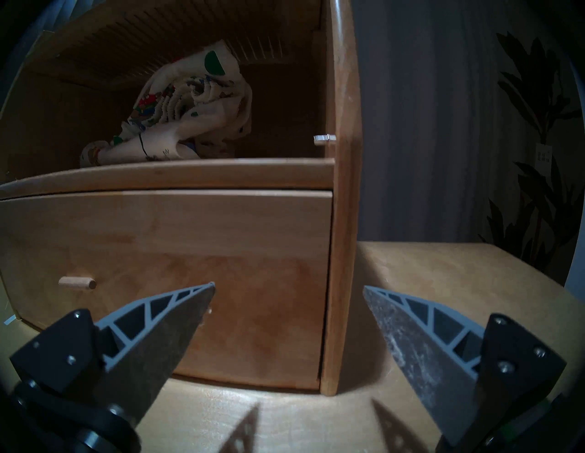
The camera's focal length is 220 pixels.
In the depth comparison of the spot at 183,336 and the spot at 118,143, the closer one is the spot at 183,336.
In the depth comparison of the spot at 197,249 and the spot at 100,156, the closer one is the spot at 197,249.
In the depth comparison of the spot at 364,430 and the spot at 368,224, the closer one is the spot at 364,430.
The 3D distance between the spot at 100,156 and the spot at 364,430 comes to 360 mm.
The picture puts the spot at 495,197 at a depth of 920 mm.
